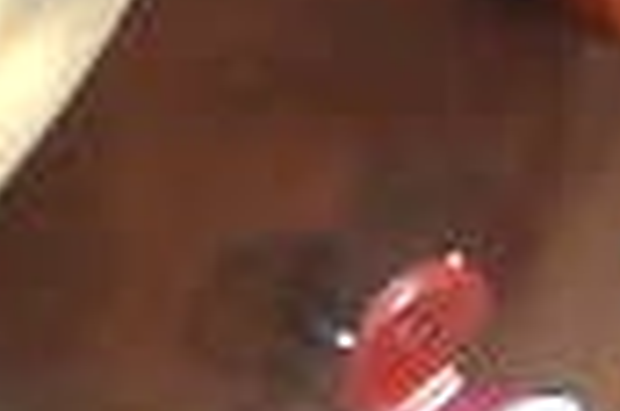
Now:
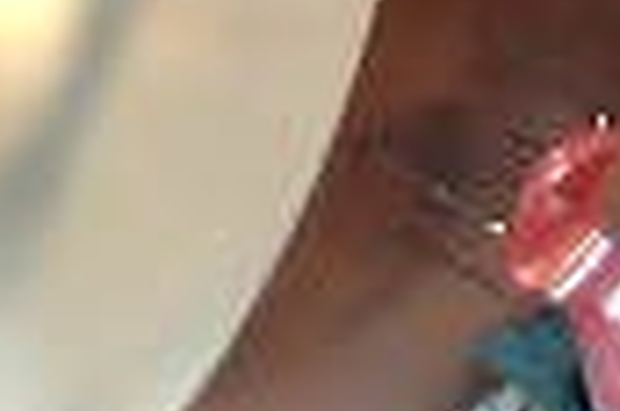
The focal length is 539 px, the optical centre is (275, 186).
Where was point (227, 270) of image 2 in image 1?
[25, 92]
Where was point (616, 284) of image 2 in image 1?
out of view
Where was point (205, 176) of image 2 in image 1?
[26, 12]
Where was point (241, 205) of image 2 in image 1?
[44, 45]
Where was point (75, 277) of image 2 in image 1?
out of view
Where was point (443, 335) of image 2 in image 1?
out of view
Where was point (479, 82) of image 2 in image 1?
[353, 223]
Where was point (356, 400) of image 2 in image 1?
out of view
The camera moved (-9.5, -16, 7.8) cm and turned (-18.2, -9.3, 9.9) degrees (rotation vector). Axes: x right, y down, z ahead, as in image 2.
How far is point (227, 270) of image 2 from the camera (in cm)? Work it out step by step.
Same point in image 1: (25, 92)
Lens distortion: too large to triangulate
Depth by eye ~ 21.2 cm
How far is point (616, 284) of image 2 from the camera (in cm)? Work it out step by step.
Same point in image 1: out of view, so can't triangulate
Depth by eye ~ 113.8 cm
